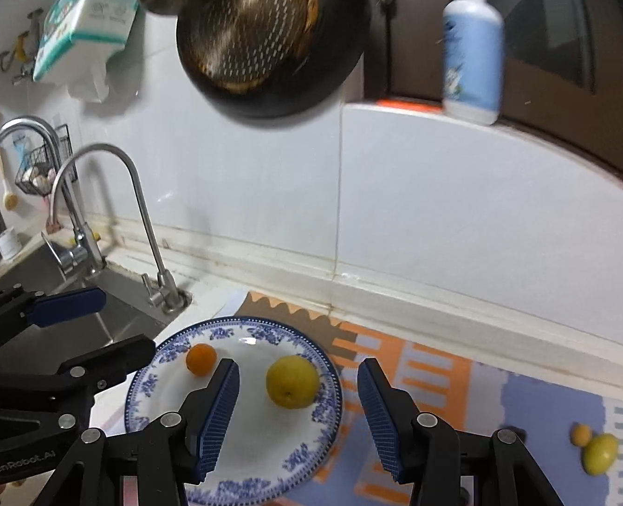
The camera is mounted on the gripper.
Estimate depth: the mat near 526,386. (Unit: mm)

About 241 mm.

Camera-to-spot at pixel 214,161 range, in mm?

About 353 mm.

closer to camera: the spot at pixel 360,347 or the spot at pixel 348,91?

The spot at pixel 348,91.

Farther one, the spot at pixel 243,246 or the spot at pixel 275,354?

The spot at pixel 243,246.

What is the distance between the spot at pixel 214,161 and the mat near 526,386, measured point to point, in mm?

About 487 mm.

